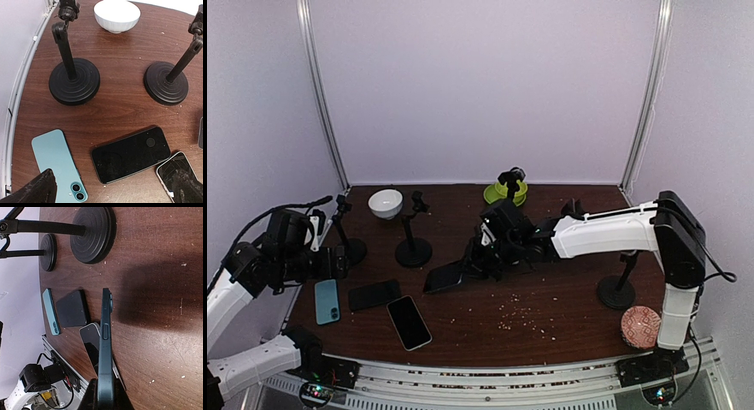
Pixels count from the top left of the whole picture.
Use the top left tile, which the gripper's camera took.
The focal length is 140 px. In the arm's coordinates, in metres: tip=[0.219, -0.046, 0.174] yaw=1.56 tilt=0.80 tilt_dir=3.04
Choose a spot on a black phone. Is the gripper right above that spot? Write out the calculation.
Black phone: pixel (130, 154)
Spot straight below the gripper: (107, 166)
Offset right in the image ≈ 0.044 m
Offset up in the image ≈ 0.022 m
Image right, in the arm's axes = (cos(yaw), sin(yaw)) = (cos(1.56), sin(1.56)) = (0.011, 1.000)
Image up, in the arm's axes = (-sin(yaw), cos(yaw)) = (-1.000, 0.011)
Move = offset right × image right + offset up × image up = 0.044 × (0.011, 1.000) + 0.022 × (-1.000, 0.011) = (-0.022, 0.044) m
Goal = tip + move = (0.219, -0.046) + (-0.022, 0.044) = (0.197, -0.002) m
Distance to move = √((-0.022)² + 0.044²) = 0.049 m
Lined up (within 0.02 m)? 0.049 ≥ 0.02, so no
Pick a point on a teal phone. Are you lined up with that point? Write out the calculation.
Teal phone: pixel (56, 158)
Spot straight below the gripper: (107, 166)
Offset right in the image ≈ -0.094 m
Offset up in the image ≈ 0.009 m
Image right, in the arm's axes = (cos(yaw), sin(yaw)) = (cos(1.56), sin(1.56)) = (0.011, 1.000)
Image up, in the arm's axes = (-sin(yaw), cos(yaw)) = (-1.000, 0.011)
Move = offset right × image right + offset up × image up = -0.094 × (0.011, 1.000) + 0.009 × (-1.000, 0.011) = (-0.010, -0.094) m
Goal = tip + move = (0.219, -0.046) + (-0.010, -0.094) = (0.209, -0.140) m
Distance to move = √((-0.010)² + (-0.094)²) = 0.095 m
Lined up (within 0.02 m)? 0.095 ≥ 0.02, so no
